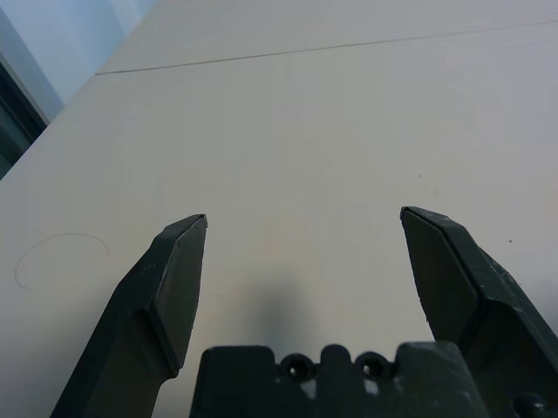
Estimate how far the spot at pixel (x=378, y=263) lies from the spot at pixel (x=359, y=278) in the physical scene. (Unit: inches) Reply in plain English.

The estimated distance from the spot at pixel (x=378, y=263) to the spot at pixel (x=359, y=278) is 0.6 inches.

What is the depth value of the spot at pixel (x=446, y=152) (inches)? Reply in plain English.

Along the camera's viewing axis, the spot at pixel (x=446, y=152) is 10.9 inches out.

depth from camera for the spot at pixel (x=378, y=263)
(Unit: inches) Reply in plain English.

The spot at pixel (x=378, y=263) is at a depth of 8.1 inches.

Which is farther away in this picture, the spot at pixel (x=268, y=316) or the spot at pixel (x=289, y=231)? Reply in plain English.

Checking the spot at pixel (x=268, y=316) against the spot at pixel (x=289, y=231), the farther from the camera turns out to be the spot at pixel (x=289, y=231).

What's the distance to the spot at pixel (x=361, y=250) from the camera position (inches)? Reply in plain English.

The range from the camera to the spot at pixel (x=361, y=250) is 8.4 inches.

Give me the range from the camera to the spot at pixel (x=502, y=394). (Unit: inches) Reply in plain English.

Judging by eye, the spot at pixel (x=502, y=394) is 2.9 inches from the camera.

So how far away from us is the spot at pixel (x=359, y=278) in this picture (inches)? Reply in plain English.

The depth at the spot at pixel (x=359, y=278) is 7.9 inches.

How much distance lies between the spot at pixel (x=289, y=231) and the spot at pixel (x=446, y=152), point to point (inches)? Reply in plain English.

The vector from the spot at pixel (x=289, y=231) to the spot at pixel (x=446, y=152) has a length of 5.9 inches.

